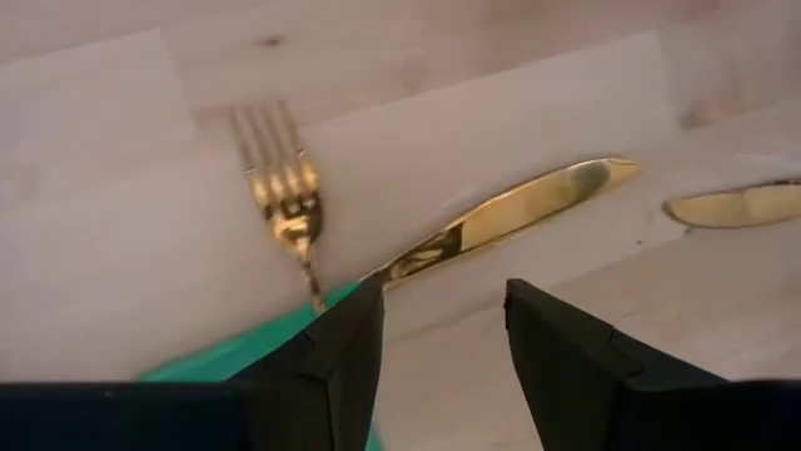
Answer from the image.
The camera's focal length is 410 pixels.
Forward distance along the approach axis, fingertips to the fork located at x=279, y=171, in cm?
5.6 centimeters

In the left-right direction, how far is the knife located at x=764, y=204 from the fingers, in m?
right: 0.163 meters

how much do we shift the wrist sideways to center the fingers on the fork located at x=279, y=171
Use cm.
left: 5.8 centimeters

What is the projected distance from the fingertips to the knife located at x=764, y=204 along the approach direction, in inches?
3.5 inches

